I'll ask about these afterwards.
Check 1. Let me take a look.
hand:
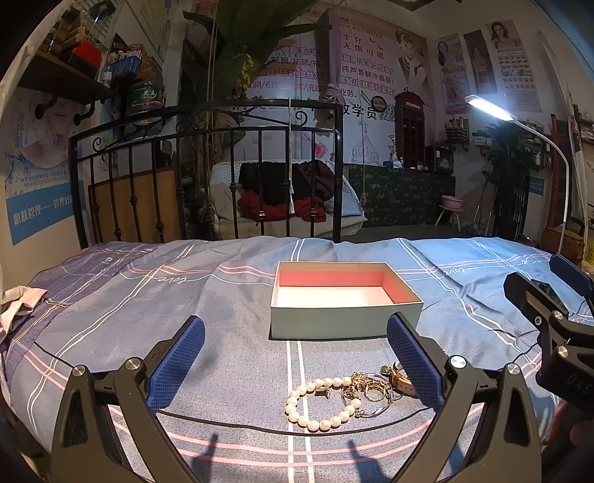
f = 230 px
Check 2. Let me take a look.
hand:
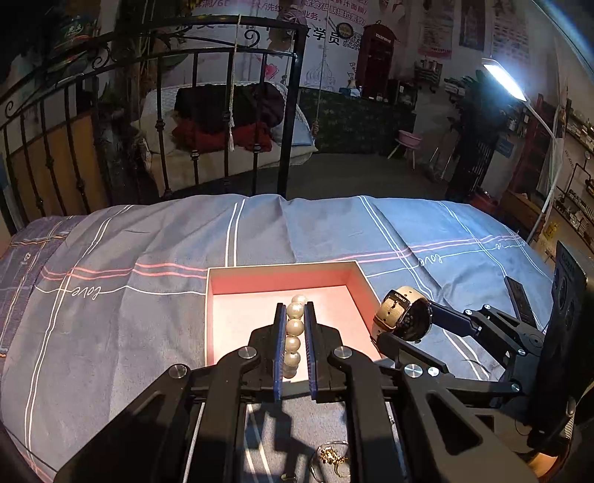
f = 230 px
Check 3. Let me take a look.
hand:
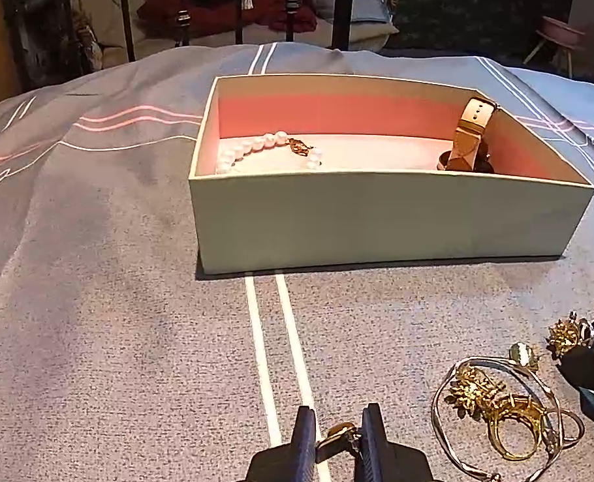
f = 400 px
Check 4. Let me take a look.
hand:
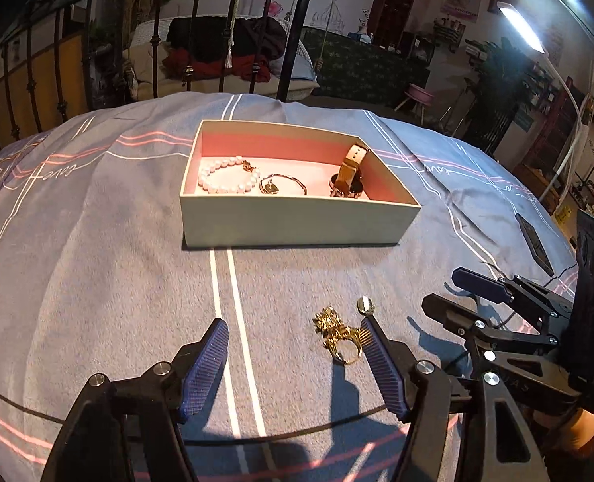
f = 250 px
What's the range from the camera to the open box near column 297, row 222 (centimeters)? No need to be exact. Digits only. 18
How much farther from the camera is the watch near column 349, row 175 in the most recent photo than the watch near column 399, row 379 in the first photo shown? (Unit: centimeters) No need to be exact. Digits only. 6
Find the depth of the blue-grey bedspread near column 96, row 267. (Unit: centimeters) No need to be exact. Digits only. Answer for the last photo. 14
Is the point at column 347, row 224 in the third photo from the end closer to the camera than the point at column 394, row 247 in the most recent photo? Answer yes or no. no
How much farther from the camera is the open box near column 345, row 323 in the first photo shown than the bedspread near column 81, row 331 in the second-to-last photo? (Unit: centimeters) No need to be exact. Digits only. 11
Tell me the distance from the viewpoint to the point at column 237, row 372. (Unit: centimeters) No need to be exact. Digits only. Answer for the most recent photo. 12
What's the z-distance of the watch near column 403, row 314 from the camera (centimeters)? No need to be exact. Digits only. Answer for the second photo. 17
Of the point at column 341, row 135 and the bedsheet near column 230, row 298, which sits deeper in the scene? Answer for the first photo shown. point at column 341, row 135
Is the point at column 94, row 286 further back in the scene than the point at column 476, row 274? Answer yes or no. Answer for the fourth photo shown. no
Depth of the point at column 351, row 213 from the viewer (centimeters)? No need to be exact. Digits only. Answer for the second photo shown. 48
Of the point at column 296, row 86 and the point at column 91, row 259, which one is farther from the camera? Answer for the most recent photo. point at column 296, row 86
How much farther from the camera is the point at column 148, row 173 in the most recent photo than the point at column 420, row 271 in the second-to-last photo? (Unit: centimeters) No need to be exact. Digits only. 4
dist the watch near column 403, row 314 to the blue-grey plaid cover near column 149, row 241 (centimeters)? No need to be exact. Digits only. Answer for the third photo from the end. 38
